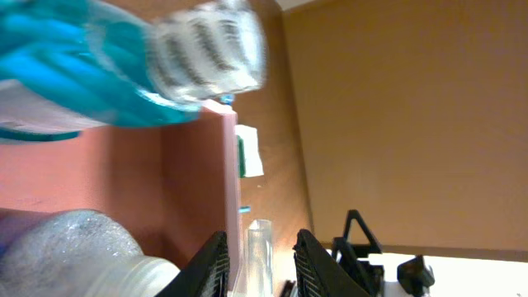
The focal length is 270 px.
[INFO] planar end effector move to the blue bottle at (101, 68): left: 5.2 centimetres, up: 5.7 centimetres
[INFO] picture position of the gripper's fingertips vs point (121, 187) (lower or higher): lower
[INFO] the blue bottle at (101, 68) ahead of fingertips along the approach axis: 1.9 centimetres
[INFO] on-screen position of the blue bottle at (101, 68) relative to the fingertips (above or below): above
